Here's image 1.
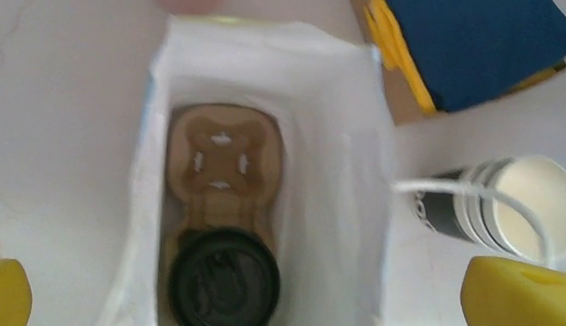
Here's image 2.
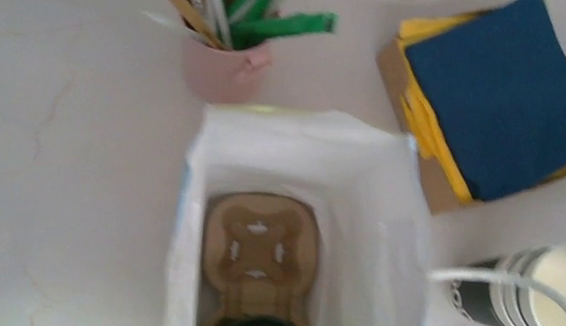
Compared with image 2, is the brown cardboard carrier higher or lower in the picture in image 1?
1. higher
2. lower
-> 1.
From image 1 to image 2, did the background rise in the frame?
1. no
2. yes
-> 1.
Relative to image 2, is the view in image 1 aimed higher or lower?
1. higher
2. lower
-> 2.
